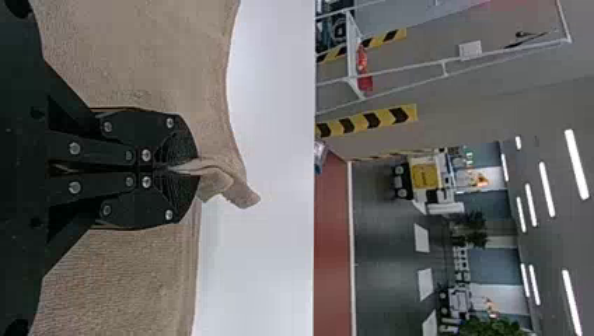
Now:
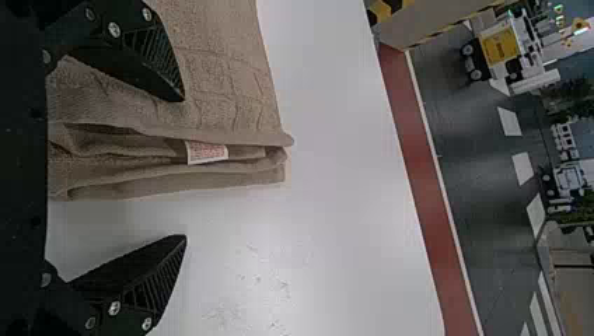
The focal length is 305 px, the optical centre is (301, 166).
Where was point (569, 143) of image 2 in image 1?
[464, 266]
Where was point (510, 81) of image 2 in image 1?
[428, 203]
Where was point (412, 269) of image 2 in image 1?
out of view
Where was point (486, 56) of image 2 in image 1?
[413, 180]
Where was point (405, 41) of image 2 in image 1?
[350, 155]
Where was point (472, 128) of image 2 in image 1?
[390, 240]
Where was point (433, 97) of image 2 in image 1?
[363, 206]
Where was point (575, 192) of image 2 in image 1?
[462, 315]
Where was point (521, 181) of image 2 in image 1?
[422, 296]
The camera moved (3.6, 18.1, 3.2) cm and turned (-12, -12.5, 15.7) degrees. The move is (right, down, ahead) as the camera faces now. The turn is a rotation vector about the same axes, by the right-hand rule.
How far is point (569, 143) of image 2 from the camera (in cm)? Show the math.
In image 1: (464, 266)
Lens distortion: small
Corrected for the turn = (464, 266) rotated by (12, 12.5, -15.7) degrees = (571, 147)
Shift in y = 147 − 143 = 4 px, too small to triangulate
Depth ≈ 1058.9 cm
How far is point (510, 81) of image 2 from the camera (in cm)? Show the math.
In image 1: (428, 203)
Lens distortion: small
Corrected for the turn = (428, 203) rotated by (12, 12.5, -15.7) degrees = (513, 89)
Shift in y = 89 − 81 = 8 px, too small to triangulate
Depth ≈ 703.7 cm
